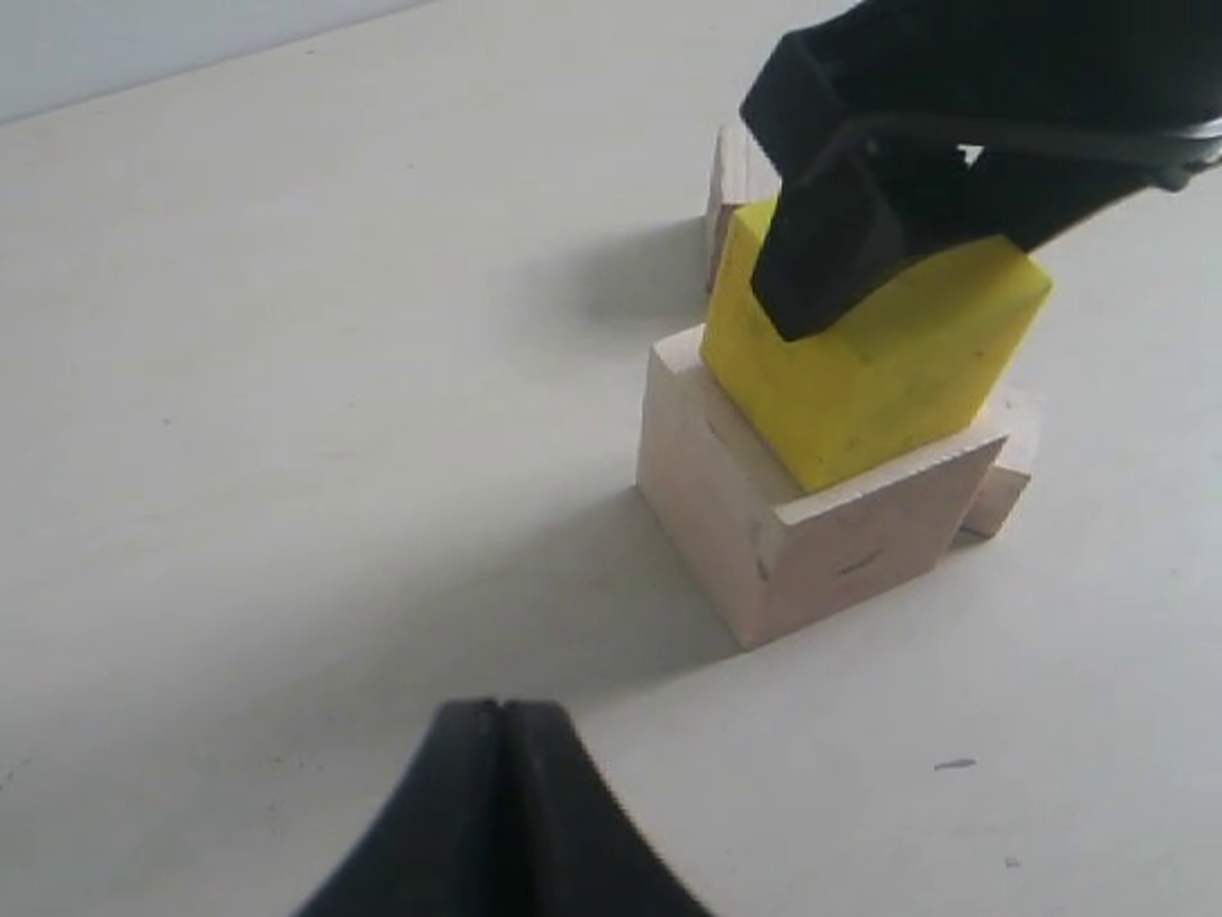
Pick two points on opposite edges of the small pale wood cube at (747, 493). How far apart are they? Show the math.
Real size ~ 11.0 cm
Endpoints: (638, 463), (947, 548)
Size in the image = sqrt((947 - 638)**2 + (548 - 463)**2) = 320 px
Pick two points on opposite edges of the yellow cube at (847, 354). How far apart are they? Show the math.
Real size ~ 8.2 cm
Endpoints: (706, 332), (996, 379)
Size in the image = sqrt((996 - 706)**2 + (379 - 332)**2) = 294 px
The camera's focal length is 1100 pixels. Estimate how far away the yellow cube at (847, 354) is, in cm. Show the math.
Depth = focal length * real size / size in the image = 1100 * 8.2 / 294 = 30.7 cm
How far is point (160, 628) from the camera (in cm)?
39.6
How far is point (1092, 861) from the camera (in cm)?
33.7
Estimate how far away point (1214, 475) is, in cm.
41.6
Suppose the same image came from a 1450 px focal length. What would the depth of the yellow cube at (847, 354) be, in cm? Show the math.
Depth = focal length * real size / size in the image = 1450 * 8.2 / 294 = 40.4 cm
